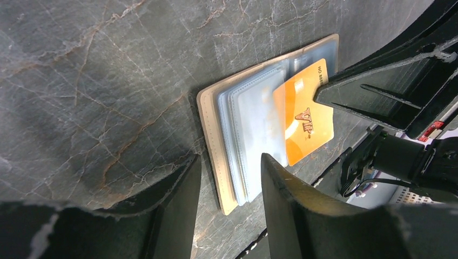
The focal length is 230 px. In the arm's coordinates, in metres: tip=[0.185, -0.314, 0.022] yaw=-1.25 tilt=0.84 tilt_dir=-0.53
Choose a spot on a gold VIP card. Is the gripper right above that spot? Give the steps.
Gold VIP card: pixel (305, 115)
Going straight down, the gripper lands at: (220, 154)
Offset right in the image ≈ 0.085 m
Offset up in the image ≈ 0.011 m
Image right, in the arm's axes = (cos(yaw), sin(yaw)) = (cos(-1.25), sin(-1.25)) = (0.315, -0.949)
Image up, in the arm's axes = (-sin(yaw), cos(yaw)) = (0.949, 0.315)
Move = offset right × image right + offset up × image up = 0.085 × (0.315, -0.949) + 0.011 × (0.949, 0.315) = (0.037, -0.077) m
New position = tip + move = (0.185, -0.314) + (0.037, -0.077) = (0.222, -0.391) m
Length of the move = √(0.037² + (-0.077)²) = 0.085 m
Lined up (within 0.02 m)? 0.085 ≥ 0.02, so no
